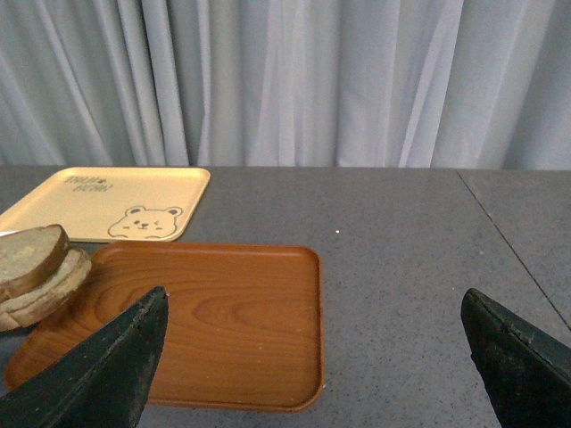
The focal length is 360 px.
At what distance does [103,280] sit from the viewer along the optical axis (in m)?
0.454

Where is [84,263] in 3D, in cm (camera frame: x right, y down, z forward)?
(-22.2, 5.0, 38.8)

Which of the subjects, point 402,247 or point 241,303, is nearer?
point 241,303

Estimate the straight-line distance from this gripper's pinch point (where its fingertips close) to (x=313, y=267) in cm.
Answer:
37.2

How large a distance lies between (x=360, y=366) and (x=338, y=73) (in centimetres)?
48.4

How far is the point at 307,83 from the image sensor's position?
25.11 inches

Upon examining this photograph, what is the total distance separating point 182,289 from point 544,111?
0.688m

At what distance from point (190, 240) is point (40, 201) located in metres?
0.317

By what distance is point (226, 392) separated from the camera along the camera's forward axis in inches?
12.93

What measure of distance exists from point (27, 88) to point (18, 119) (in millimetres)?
71

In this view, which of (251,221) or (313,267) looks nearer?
(313,267)

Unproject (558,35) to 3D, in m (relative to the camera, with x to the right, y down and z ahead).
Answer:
(0.443, -0.298, 0.574)

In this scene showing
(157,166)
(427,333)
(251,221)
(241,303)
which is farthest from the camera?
(157,166)

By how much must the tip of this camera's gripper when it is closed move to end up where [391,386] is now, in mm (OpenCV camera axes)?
(91, 136, 232)

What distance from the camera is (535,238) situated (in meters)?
0.519

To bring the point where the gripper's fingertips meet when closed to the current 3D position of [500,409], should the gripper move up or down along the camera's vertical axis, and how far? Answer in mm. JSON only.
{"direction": "down", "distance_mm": 23}

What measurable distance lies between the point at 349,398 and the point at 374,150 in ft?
1.554

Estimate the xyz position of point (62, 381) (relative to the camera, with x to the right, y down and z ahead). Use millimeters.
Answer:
(-41, 30, 64)

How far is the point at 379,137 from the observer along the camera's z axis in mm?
659

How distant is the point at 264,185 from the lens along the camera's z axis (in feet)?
2.193

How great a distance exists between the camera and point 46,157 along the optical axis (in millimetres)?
750

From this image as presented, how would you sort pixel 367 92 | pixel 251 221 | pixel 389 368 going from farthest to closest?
pixel 367 92 → pixel 251 221 → pixel 389 368

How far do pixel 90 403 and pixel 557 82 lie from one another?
0.780 metres

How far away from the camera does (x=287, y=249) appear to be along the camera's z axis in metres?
0.490

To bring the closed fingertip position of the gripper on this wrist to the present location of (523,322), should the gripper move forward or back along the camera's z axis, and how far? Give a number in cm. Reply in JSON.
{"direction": "back", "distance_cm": 1.8}

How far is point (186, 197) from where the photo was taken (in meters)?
0.631

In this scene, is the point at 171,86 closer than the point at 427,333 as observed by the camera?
No
